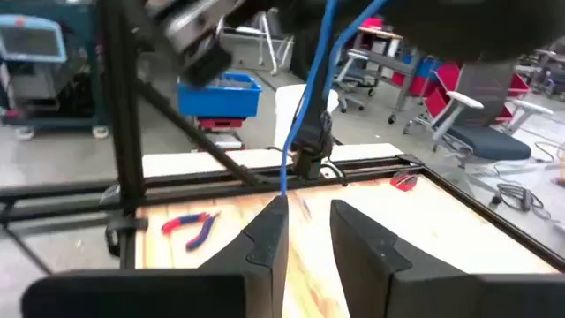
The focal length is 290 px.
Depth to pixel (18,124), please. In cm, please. 184.8
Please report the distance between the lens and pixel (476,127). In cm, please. 209.8
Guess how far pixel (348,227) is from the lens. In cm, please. 8.3
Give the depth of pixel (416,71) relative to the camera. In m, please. 3.221
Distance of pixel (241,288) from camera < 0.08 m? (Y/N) Y
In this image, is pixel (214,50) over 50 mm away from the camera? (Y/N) Y
